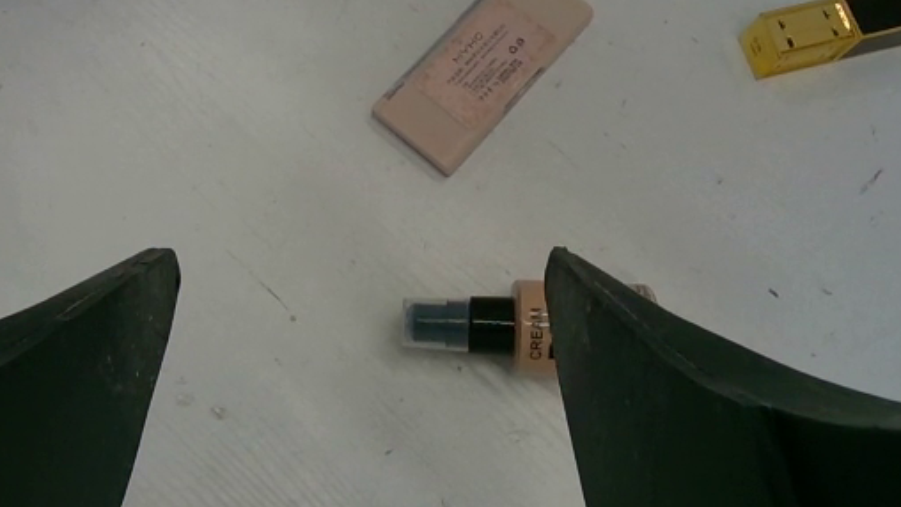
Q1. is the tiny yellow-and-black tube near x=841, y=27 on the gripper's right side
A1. Yes

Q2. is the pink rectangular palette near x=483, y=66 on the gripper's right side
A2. Yes

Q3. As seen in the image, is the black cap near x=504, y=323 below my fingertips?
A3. Yes

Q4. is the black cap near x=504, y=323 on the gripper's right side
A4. Yes

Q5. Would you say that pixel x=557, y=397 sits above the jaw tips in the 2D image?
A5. No

